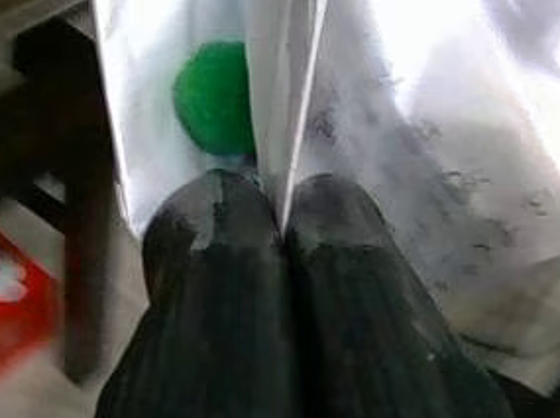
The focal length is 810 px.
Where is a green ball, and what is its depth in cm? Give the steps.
Location: (213, 85)
Edges: (206, 45), (217, 154)
Apparent size = √((217 − 206)² + (154 − 45)²) = 110 px
Actual size ≈ 1.6 cm
Depth = focal length × actual size ÷ apparent size = 810 × 1.6 ÷ 110 = 11.8 cm
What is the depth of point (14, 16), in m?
0.48
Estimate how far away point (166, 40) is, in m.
0.12
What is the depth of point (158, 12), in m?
0.12
